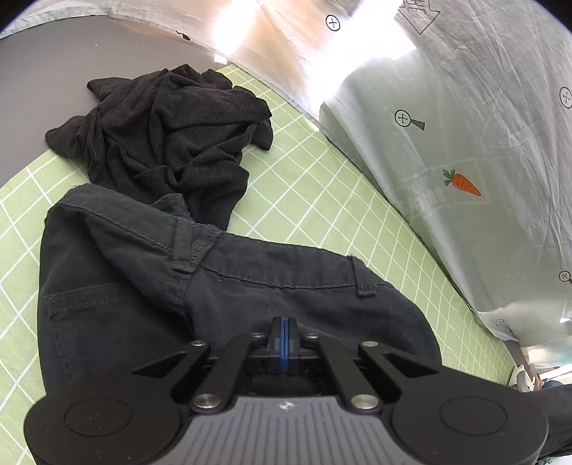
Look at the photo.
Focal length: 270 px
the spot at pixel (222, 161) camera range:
251 mm
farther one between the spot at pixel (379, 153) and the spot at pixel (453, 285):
the spot at pixel (453, 285)
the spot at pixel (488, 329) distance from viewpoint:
551 mm
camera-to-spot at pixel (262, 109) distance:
279 mm
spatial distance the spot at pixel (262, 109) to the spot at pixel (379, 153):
234 mm
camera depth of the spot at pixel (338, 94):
377 mm
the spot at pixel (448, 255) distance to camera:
459 mm
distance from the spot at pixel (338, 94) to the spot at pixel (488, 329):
687 mm
